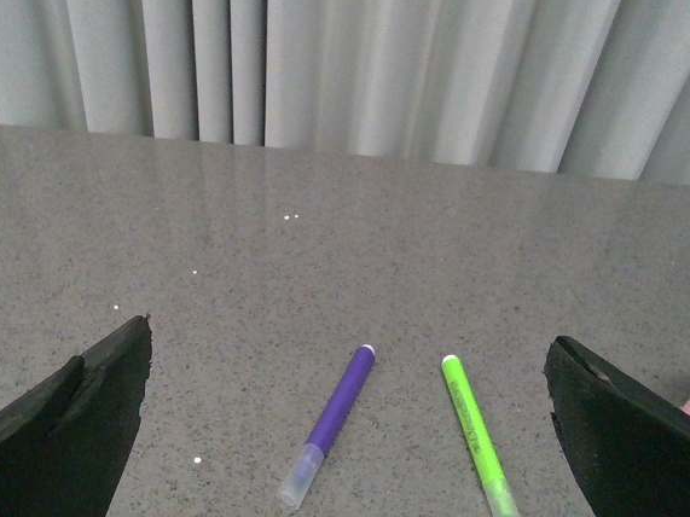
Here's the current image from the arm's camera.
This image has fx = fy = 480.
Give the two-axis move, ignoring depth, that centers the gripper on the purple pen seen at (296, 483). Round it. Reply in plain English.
Getting the TCP in line with the purple pen seen at (296, 483) takes 1 centimetre to the left and 21 centimetres down.

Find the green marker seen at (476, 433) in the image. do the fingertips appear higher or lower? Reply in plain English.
In the image, the fingertips appear higher than the green marker seen at (476, 433).

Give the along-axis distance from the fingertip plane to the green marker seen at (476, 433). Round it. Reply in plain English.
In the gripper's forward direction, the gap from the tips to the green marker seen at (476, 433) measures 13 centimetres.

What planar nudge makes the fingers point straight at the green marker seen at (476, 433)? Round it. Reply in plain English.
The alignment correction needed for the green marker seen at (476, 433) in the gripper's own frame is 11 centimetres to the right and 20 centimetres down.

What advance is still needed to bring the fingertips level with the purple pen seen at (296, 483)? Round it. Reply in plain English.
Moving straight along its axis, the tool tip reaches the level of the purple pen seen at (296, 483) after 10 centimetres.

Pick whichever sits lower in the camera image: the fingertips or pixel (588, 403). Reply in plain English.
In the camera image, pixel (588, 403) appears lower than the fingertips.

